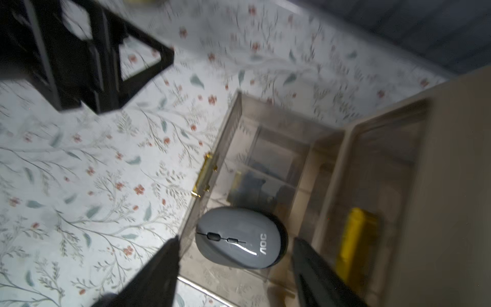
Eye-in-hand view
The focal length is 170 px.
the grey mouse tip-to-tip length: 107 millimeters.
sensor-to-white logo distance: 197 millimeters.
